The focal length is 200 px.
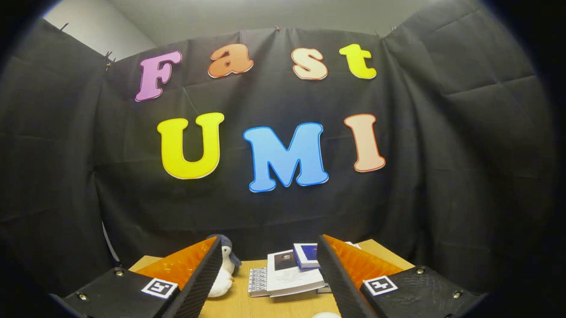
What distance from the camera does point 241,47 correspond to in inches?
35.78

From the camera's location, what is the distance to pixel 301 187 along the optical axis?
837mm

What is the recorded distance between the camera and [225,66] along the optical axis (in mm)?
887

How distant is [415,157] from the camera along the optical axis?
0.804 m

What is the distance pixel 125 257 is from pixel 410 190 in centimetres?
161.6

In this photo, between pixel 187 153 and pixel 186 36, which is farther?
pixel 186 36

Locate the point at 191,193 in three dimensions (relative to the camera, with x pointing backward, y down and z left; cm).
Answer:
(-79.6, 17.4, 40.6)

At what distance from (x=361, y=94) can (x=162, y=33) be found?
2899 millimetres

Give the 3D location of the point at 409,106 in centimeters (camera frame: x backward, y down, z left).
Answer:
(-83.9, -31.5, -66.3)

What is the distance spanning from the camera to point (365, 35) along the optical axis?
971 mm

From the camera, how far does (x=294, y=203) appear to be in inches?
32.61

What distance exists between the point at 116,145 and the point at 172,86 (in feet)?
1.588

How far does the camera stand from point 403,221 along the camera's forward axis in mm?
811

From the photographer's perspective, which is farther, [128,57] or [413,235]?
[128,57]

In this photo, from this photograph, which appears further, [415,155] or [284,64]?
[284,64]

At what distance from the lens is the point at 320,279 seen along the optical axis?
0.445 metres

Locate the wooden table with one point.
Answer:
(281, 313)

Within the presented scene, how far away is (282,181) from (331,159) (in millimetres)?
245
